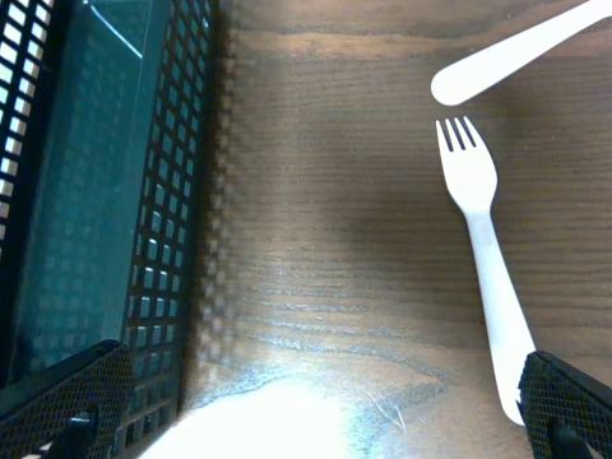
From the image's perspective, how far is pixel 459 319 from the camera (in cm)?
20.4

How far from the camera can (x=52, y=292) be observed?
0.238 meters

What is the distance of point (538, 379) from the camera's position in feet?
0.280

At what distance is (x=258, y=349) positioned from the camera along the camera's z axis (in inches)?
8.53

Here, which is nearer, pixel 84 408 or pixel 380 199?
pixel 84 408

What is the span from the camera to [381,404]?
0.663ft

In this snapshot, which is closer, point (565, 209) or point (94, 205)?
point (565, 209)

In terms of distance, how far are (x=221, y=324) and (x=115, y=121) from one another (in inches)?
5.53

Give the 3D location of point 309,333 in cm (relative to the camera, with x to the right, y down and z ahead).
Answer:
(0.2, 5.4, 21.4)

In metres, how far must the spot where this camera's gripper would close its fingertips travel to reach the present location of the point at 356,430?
0.126

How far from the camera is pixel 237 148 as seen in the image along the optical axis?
0.242m

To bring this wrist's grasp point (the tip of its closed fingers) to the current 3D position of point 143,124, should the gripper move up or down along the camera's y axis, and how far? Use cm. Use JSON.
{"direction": "up", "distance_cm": 7.5}

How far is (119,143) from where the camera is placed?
252 mm

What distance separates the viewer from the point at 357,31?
24.7 centimetres

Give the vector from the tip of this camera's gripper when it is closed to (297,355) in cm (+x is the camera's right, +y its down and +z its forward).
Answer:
(-0.8, 3.0, 11.8)

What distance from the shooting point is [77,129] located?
0.258m

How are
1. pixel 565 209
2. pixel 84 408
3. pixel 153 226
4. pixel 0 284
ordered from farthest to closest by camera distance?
pixel 0 284
pixel 565 209
pixel 153 226
pixel 84 408

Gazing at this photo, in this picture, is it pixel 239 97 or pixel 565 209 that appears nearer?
pixel 565 209

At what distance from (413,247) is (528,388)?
12.8 centimetres

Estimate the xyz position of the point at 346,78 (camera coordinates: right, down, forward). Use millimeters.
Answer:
(24, -89, 241)

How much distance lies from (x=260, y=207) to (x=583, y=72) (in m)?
0.194

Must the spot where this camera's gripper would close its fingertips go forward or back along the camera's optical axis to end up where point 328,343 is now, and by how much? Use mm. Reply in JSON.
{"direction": "forward", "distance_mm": 117}

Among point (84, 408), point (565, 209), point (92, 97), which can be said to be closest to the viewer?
point (84, 408)

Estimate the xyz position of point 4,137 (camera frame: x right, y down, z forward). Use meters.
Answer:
(-0.164, -0.051, 0.230)

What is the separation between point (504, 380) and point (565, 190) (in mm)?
102

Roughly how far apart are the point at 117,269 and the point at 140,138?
51 millimetres
